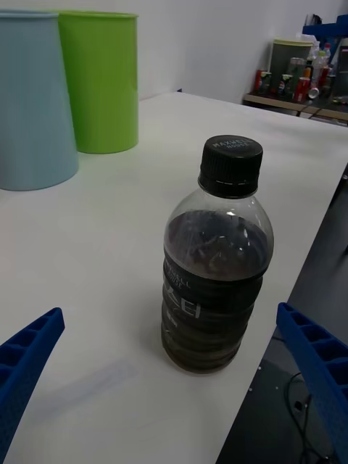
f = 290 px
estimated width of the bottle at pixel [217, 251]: 6.4 centimetres
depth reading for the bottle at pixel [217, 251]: 15.6 centimetres
